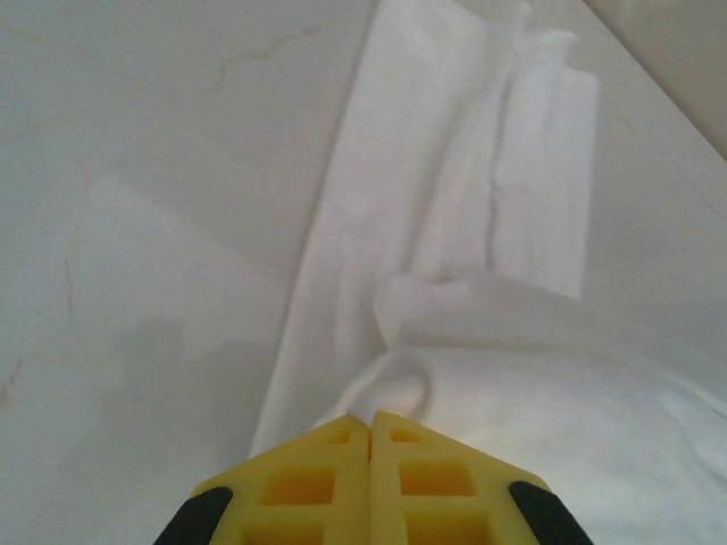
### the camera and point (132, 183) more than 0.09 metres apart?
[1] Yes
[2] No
[1]

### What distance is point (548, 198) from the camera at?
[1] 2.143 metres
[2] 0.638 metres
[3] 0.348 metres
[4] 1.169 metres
[3]

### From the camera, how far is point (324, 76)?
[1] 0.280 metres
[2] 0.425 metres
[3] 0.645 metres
[1]

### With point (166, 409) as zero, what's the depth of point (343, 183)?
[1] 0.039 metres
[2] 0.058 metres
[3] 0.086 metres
[2]

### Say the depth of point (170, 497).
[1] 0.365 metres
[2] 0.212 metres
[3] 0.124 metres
[2]

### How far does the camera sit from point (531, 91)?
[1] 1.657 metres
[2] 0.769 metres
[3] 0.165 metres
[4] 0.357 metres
[4]

